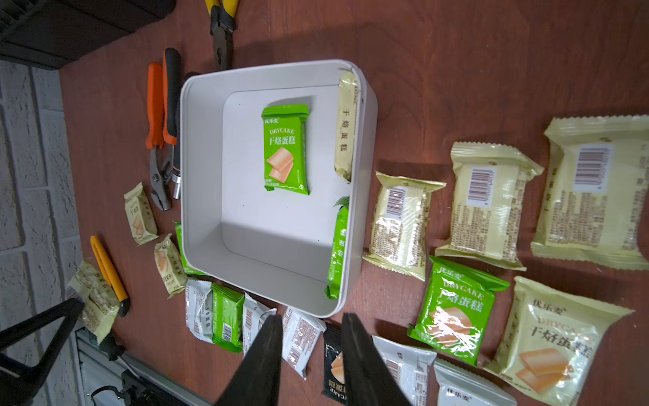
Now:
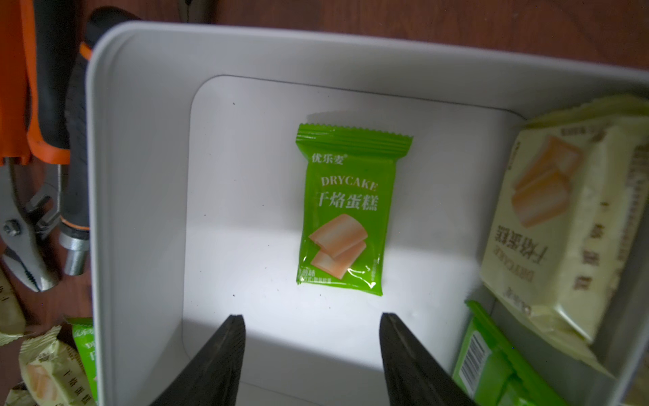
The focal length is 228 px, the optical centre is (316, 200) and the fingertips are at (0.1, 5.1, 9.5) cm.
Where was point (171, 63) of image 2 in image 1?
[209, 90]
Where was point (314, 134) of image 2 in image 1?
[268, 111]
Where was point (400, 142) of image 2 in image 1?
[300, 108]
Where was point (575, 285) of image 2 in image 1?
[341, 149]
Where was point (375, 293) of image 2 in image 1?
[305, 193]
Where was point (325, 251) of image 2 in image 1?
[275, 168]
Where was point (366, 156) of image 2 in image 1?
[287, 117]
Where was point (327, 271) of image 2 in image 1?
[277, 179]
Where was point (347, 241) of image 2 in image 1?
[284, 162]
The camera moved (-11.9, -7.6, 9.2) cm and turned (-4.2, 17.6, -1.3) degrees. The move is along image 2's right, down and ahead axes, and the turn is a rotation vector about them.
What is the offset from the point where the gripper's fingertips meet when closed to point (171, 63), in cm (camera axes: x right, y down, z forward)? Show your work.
In image 1: (209, 90)
Lens distortion: small
Corrected for the turn = (209, 90) rotated by (4.2, -17.6, 1.3) degrees = (101, 35)
Parallax in x = 101 - 171 = -70 px
Pixels from centre = 101 - 316 = -215 px
Depth = (focal length · move right - pixels from centre · move ahead) / parallax = (228 · (-11.9) - (-215) · 9.2) / (-70) = (-2713.2 - (-1978)) / (-70) = -735.2 / (-70) = 10.5 cm
Right of the camera ≈ -6.7 cm
Down from the camera ≈ -5.9 cm
From the fingertips = (right, down, depth) - fingertips = (-6.7, -5.9, 10.5) - (0.1, 5.1, 9.5) = (-6.8, -11.0, 1.0) cm
Is that point where the fingertips would close? no
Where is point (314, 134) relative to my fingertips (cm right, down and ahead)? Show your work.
In image 1: (268, 111)
Lens distortion: small
Corrected for the turn = (268, 111) rotated by (4.2, -17.6, 1.3) degrees = (186, 76)
Parallax in x = 186 - 314 = -128 px
Pixels from centre = 186 - 316 = -130 px
Depth = (focal length · move right - pixels from centre · move ahead) / parallax = (228 · (-11.9) - (-130) · 9.2) / (-128) = (-2713.2 - (-1196)) / (-128) = -1517.2 / (-128) = 11.9 cm
Right of the camera ≈ -0.1 cm
Down from the camera ≈ -3.2 cm
From the fingertips = (right, down, depth) - fingertips = (-0.1, -3.2, 11.9) - (0.1, 5.1, 9.5) = (-0.2, -8.3, 2.4) cm
Is that point where the fingertips would close? no
